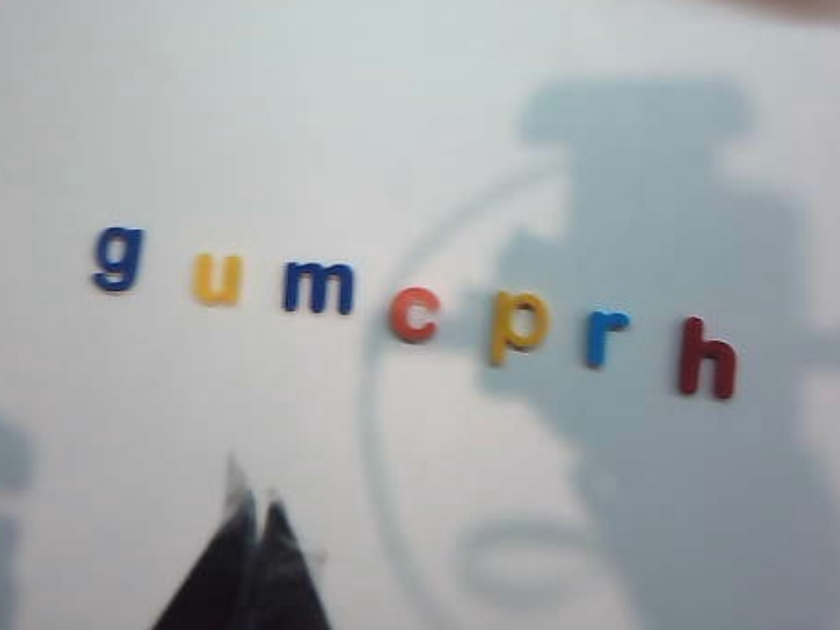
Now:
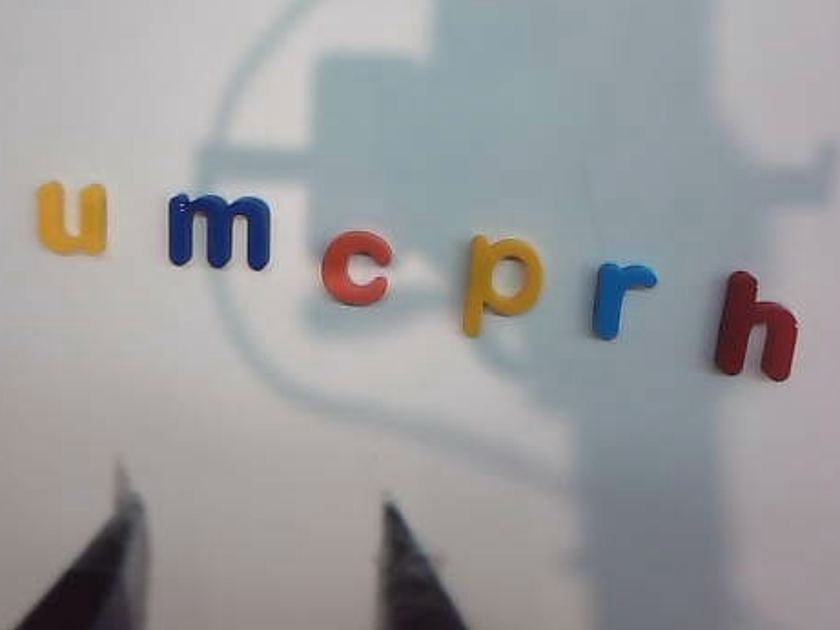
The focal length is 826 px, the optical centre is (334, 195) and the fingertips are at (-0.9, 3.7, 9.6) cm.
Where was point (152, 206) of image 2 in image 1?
[273, 270]
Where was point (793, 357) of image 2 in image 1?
[734, 382]
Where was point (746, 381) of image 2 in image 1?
[700, 401]
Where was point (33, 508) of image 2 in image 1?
[163, 501]
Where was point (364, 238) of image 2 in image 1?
[420, 293]
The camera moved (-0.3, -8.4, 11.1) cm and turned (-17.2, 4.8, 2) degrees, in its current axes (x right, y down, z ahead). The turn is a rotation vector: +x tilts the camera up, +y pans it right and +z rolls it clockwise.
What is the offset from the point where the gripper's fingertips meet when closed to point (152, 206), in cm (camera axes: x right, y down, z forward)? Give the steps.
Match in image 1: (273, 270)
Lens distortion: small
With the camera's turn undone = (273, 270) rotated by (17.2, -4.8, -2) degrees = (199, 22)
Disparity in y = 22 − 206 = -184 px
Pixels from centre = 22 − 195 = -173 px
Depth = (focal length × move down − pixels from centre × move ahead) / disparity = (826 × (-8.4) − (-173) × 11.1) / (-184) = (-6938.4 − (-1920.3)) / (-184) = -5018.1 / (-184) = 27.3 cm
Right of the camera = (x − centre x) × depth / focal length = (152 − 334) × 27.3 / 826 = -6.0 cm
Down from the camera = (y − centre y) × depth / focal length = (206 − 195) × 27.3 / 826 = 0.4 cm
Offset = (right, down, depth) − fingertips = (-6.0, 0.4, 27.3) − (-0.9, 3.7, 9.6) = (-5.1, -3.3, 17.7) cm
Would closing now pinch that exact spot? no
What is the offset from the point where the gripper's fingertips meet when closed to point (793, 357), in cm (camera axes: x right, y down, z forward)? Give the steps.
Match in image 1: (734, 382)
Lens distortion: small
With the camera's turn undone = (734, 382) rotated by (17.2, -4.8, -2) degrees = (646, 117)
Disparity in y = 117 − 357 = -240 px
Pixels from centre = 117 − 195 = -78 px
Depth = (focal length × move down − pixels from centre × move ahead) / disparity = (826 × (-8.4) − (-78) × 11.1) / (-240) = (-6938.4 − (-865.8)) / (-240) = -6072.6 / (-240) = 25.3 cm
Right of the camera ≈ 13.9 cm
Down from the camera ≈ 4.9 cm
Offset = (right, down, depth) − fingertips = (13.9, 4.9, 25.3) − (-0.9, 3.7, 9.6) = (14.8, 1.2, 15.7) cm
Would closing now pinch that exact spot? no
